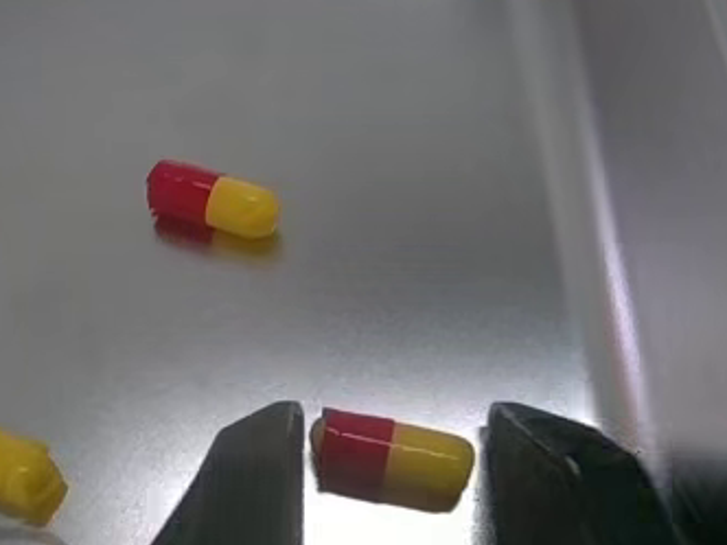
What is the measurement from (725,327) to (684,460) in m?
0.02

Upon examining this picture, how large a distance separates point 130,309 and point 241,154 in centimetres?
2.9

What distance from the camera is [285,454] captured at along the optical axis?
0.08 m

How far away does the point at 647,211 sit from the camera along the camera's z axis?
0.11 metres

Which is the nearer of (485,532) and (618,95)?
(485,532)

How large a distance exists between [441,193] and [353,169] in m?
0.01

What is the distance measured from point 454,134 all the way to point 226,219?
1.41 inches

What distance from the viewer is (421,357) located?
0.11 metres

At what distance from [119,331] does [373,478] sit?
0.04 metres

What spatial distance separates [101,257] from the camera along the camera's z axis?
11.4 centimetres

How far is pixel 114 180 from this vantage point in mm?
121

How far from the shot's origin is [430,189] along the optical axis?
0.12m

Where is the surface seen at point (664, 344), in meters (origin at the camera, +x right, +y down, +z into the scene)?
(0.036, 0.009, 0.103)

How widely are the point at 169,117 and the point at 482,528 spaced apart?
0.07 meters

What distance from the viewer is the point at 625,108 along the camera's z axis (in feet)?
0.39

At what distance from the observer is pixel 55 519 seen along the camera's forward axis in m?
0.09

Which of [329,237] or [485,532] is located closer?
[485,532]

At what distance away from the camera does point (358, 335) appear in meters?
0.11

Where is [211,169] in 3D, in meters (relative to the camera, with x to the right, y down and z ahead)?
(-0.021, -0.014, 0.122)

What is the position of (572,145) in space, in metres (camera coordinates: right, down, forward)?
(0.029, -0.018, 0.124)

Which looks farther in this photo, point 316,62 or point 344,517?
point 316,62
